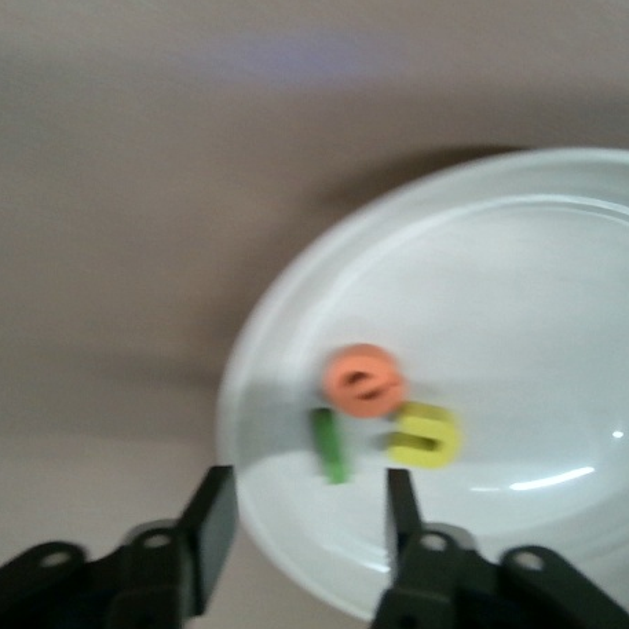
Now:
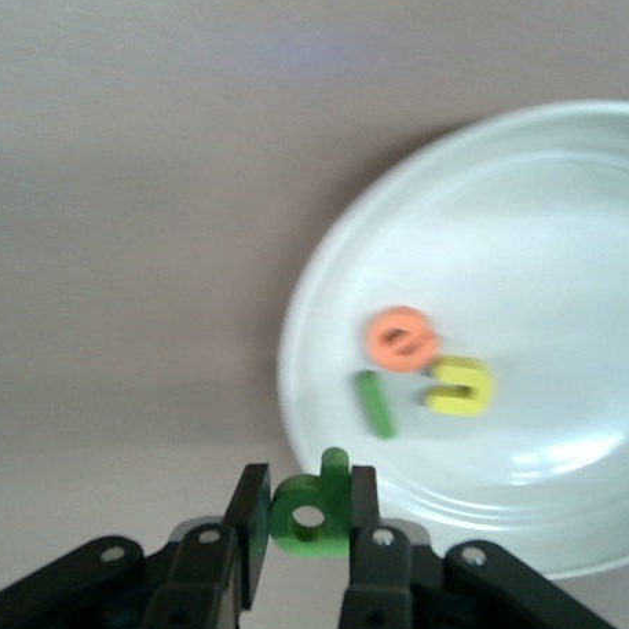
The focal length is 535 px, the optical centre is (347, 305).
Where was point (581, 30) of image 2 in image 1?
[622, 53]
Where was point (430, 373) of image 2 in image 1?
[393, 420]
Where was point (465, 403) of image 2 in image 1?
[430, 456]
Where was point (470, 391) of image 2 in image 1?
[435, 444]
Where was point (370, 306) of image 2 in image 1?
[334, 340]
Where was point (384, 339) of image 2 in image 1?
[345, 380]
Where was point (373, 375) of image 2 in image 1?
[329, 413]
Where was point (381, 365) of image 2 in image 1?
[339, 406]
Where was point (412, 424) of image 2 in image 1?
[367, 470]
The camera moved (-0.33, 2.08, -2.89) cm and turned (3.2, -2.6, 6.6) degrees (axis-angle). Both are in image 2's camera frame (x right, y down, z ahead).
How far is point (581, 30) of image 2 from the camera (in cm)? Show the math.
Match in image 1: (622, 53)
Lens distortion: small
With the camera's turn undone = (622, 53) rotated by (-3.2, 2.6, -6.6) degrees = (616, 52)
Shift in x = 616 − 581 = 35 px
Pixels from centre = 616 − 347 = 269 px
Depth = (focal length × move right − pixels from centre × move ahead) ÷ shift = (535 × (-0.33) − 269 × (-2.89)) ÷ 35 = (-176.55 − (-777.41)) ÷ 35 = 600.86 ÷ 35 = 17.2 cm
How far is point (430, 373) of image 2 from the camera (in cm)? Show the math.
Match in image 1: (393, 420)
Lens distortion: small
With the camera's turn undone = (393, 420) rotated by (-3.2, 2.6, -6.6) degrees = (433, 445)
Shift in y = 445 − 373 = 72 px
Pixels from centre = 445 − 305 = 140 px
Depth = (focal length × move down − pixels from centre × move ahead) ÷ shift = (535 × 2.08 − 140 × (-2.89)) ÷ 72 = (1112.8 − (-404.6)) ÷ 72 = 1517.4 ÷ 72 = 21.1 cm
